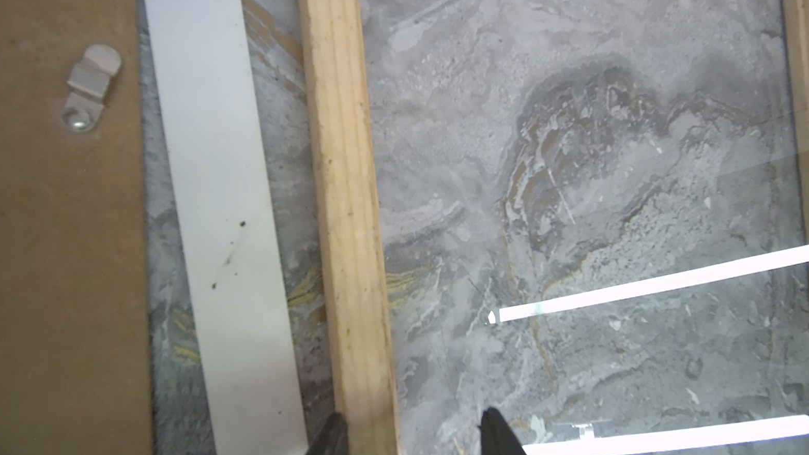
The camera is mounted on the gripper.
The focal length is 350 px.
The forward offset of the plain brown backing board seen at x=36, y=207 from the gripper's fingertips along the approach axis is 2.0 cm.
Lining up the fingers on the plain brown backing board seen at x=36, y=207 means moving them 9.4 cm left and 5.3 cm up.
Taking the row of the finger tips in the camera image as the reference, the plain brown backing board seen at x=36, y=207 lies above it.
